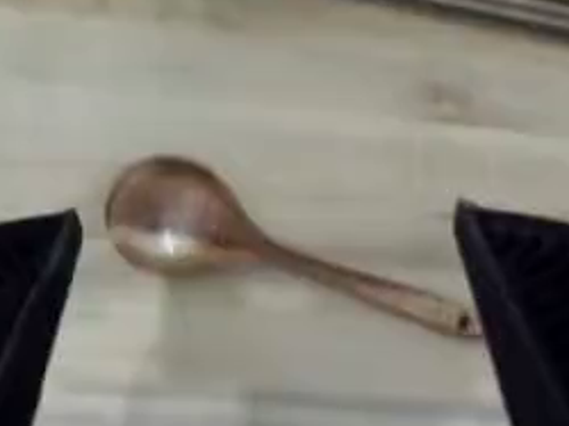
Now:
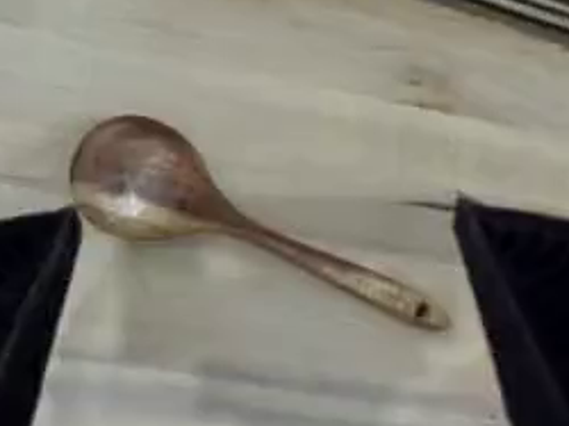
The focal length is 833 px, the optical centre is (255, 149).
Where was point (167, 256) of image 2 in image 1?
[206, 288]
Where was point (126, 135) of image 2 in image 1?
[156, 175]
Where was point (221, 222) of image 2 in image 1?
[254, 250]
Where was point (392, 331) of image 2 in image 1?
[436, 345]
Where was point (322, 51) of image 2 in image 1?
[339, 78]
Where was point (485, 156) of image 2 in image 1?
[512, 165]
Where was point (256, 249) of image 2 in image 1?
[292, 277]
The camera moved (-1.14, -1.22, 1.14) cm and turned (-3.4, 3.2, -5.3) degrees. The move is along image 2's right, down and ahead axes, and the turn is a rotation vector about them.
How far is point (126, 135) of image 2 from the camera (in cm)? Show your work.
Match in image 1: (156, 175)
Lens distortion: small
Without the rotation = (156, 175) rotated by (3.4, -3.2, 5.3) degrees = (109, 114)
Parallax in y = 114 - 135 = -21 px
Pixels from centre = 114 - 149 = -35 px
Depth = (focal length * move down - pixels from centre * move ahead) / parallax = (833 * (-1.22) - (-35) * 1.14) / (-21) = (-1016.26 - (-39.9)) / (-21) = -976.36 / (-21) = 46.5 cm
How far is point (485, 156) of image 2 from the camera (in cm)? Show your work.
Match in image 1: (512, 165)
Lens distortion: small
Without the rotation = (512, 165) rotated by (3.4, -3.2, 5.3) degrees = (462, 137)
Parallax in x = 462 - 485 = -23 px
Pixels from centre = 462 - 255 = 207 px
Depth = (focal length * move right - pixels from centre * move ahead) / parallax = (833 * (-1.14) - 207 * 1.14) / (-23) = (-949.62 - 235.98) / (-23) = -1185.6 / (-23) = 51.5 cm
